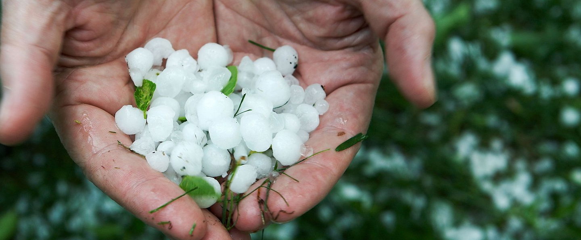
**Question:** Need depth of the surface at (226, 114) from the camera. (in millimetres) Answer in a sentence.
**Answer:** Looking through the camera, the surface at (226, 114) is about 342 millimetres away.

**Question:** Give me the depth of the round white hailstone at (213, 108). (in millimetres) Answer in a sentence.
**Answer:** The depth of the round white hailstone at (213, 108) is 337 millimetres.

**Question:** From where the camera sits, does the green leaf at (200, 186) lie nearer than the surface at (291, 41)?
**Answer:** Yes.

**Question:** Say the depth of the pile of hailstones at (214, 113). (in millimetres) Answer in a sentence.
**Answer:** The pile of hailstones at (214, 113) sits 337 millimetres from the camera.

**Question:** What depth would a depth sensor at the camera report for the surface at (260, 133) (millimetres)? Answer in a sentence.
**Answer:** The camera is separated from the surface at (260, 133) by 331 millimetres.

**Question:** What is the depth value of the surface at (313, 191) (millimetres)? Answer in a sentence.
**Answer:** From where the picture was taken, the surface at (313, 191) is about 311 millimetres away.

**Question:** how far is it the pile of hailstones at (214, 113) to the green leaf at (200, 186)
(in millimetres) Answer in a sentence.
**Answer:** The pile of hailstones at (214, 113) and the green leaf at (200, 186) sit about 45 millimetres from each other.

